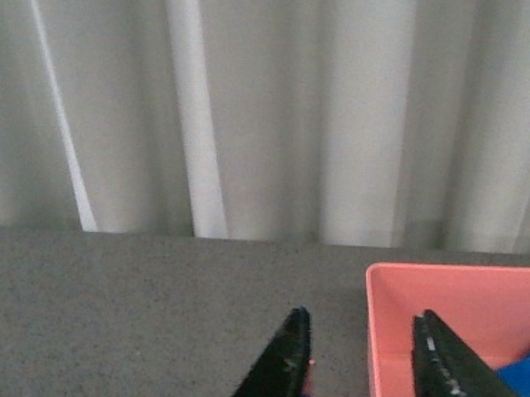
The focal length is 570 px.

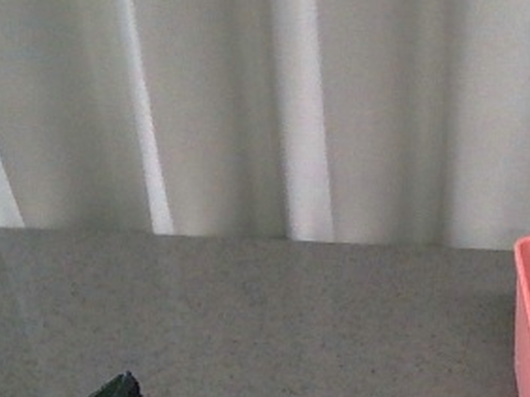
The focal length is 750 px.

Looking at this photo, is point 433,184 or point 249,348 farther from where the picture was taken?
Point 433,184 is further.

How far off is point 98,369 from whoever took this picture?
That's 600 mm.

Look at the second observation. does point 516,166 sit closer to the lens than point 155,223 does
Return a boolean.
True

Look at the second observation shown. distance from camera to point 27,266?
753 mm.

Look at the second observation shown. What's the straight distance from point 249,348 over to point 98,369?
Just about 116 mm.

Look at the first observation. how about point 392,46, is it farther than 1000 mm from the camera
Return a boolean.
False

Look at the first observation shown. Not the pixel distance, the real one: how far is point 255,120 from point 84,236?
My estimate is 273 mm.

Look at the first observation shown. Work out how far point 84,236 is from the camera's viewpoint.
Approximately 719 mm.

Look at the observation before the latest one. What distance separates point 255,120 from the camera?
Somewhere near 611 mm.

